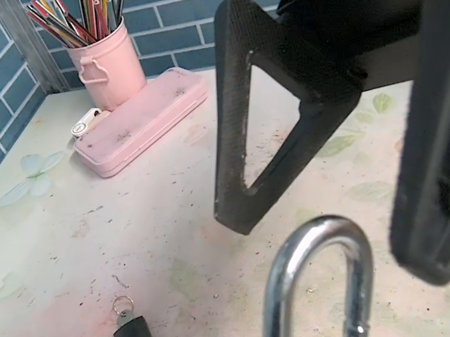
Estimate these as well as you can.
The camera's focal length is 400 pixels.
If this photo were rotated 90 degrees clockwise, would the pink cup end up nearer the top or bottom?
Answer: top
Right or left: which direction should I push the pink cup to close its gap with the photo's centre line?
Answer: right
